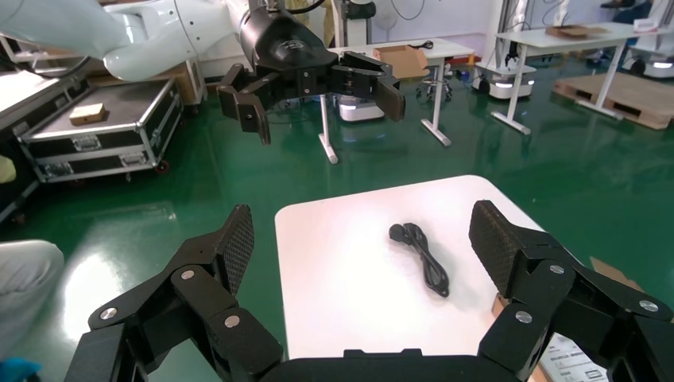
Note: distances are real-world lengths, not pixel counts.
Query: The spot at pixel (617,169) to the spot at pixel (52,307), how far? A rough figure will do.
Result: Approximately 352 cm.
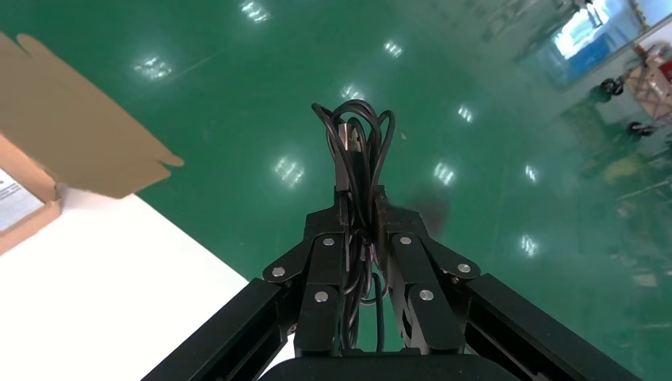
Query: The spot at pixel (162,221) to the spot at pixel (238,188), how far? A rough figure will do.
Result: Approximately 14 cm.
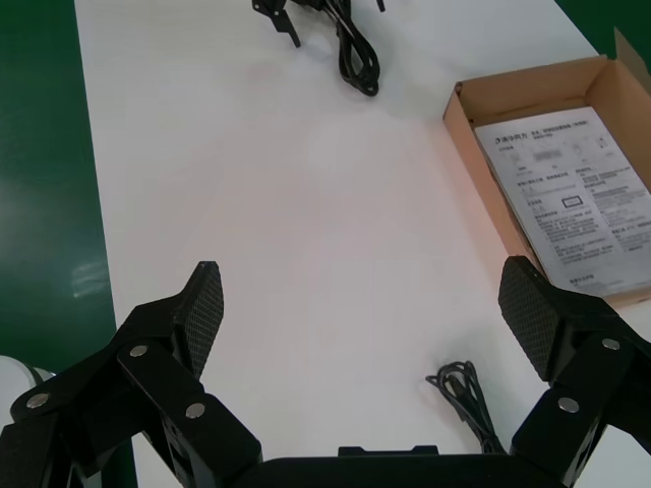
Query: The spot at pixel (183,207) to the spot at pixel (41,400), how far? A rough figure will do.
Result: Approximately 34 cm.
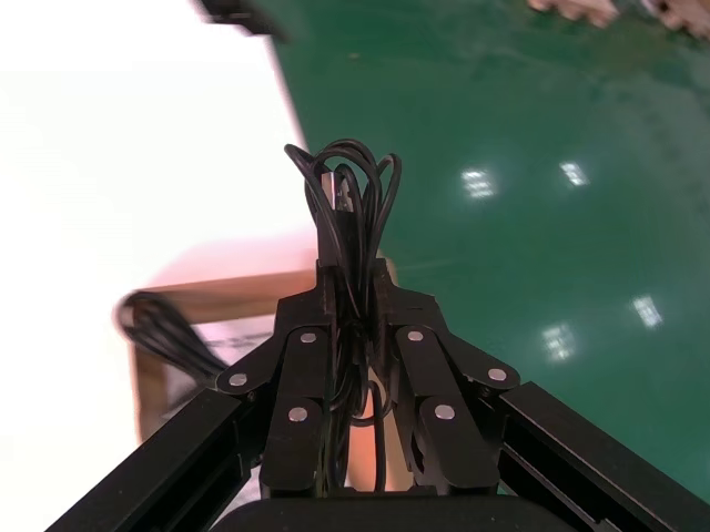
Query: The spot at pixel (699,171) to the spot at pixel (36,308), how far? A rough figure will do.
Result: Approximately 152 cm.
